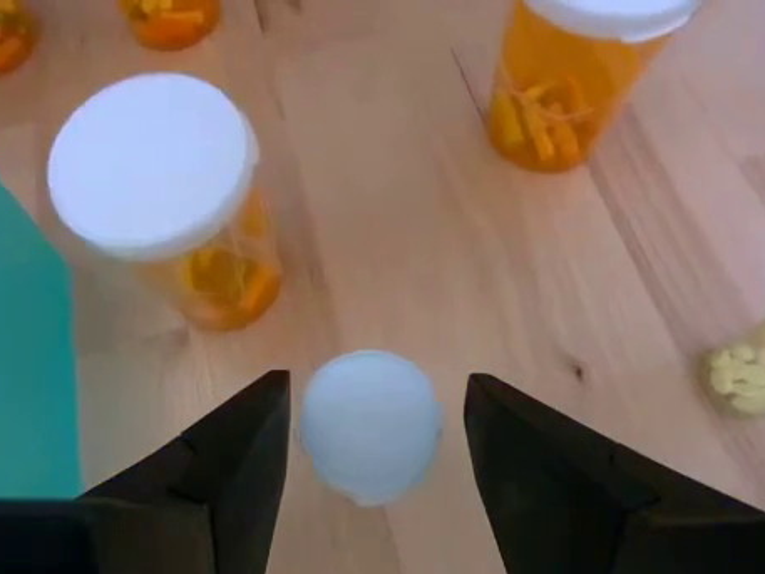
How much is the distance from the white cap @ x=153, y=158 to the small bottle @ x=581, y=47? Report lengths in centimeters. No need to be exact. Close to 11 centimetres.
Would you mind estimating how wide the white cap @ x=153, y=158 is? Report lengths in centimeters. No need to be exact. Somewhere near 4 centimetres.
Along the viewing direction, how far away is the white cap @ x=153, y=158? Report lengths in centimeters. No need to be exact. The depth is 12 centimetres.
